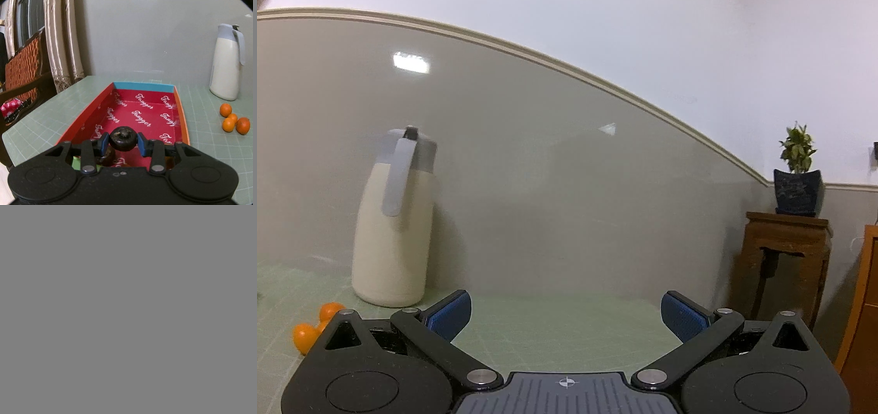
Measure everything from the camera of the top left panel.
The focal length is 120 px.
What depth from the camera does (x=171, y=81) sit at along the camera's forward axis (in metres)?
0.448

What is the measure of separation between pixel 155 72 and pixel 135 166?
435 millimetres

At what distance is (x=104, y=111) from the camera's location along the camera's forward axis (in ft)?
0.872

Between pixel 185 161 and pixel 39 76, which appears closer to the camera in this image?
pixel 185 161

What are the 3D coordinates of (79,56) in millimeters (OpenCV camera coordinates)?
(-236, -265, 548)

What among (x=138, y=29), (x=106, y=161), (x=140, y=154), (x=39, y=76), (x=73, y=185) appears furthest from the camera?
(x=39, y=76)

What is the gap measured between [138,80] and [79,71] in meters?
0.323

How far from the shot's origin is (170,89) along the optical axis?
0.269 m

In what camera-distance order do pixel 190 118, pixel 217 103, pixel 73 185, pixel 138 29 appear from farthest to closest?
pixel 138 29 → pixel 217 103 → pixel 190 118 → pixel 73 185

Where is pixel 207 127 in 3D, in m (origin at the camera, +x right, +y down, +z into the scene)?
(0.181, 0.046, 0.206)

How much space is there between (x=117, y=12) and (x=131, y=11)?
0.230ft

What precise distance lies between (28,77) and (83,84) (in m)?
0.560

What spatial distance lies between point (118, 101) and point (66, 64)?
407mm

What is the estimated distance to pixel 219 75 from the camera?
0.915 feet

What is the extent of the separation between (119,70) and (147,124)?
0.402 metres

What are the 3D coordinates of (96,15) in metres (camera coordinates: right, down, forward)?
(-0.137, -0.460, 0.456)

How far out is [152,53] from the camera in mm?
463

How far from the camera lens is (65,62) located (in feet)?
1.718

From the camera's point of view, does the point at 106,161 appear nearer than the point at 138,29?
Yes

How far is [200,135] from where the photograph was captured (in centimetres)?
19.2

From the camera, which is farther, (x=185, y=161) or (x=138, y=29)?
(x=138, y=29)

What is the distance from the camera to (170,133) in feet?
0.676

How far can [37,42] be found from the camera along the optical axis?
52.2 cm
